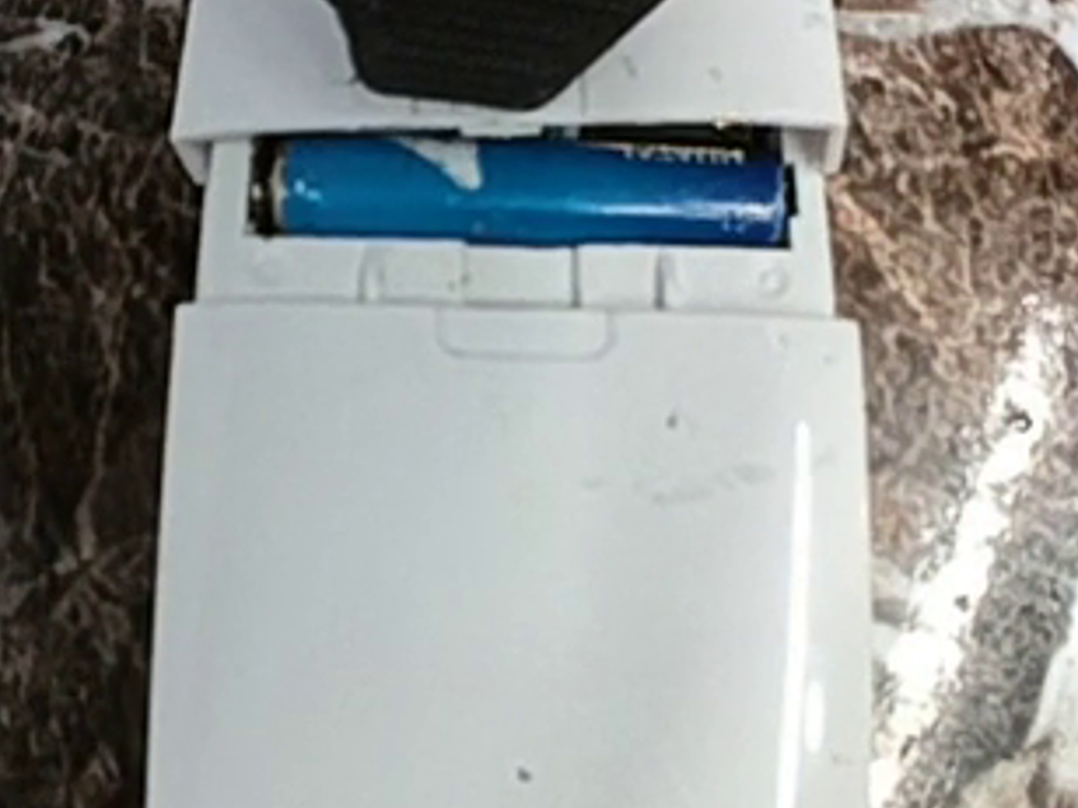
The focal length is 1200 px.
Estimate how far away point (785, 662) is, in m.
0.08
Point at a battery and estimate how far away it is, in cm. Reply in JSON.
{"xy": [505, 190], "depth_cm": 9.3}
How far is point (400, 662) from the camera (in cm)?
8.5
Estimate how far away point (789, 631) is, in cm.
8.4
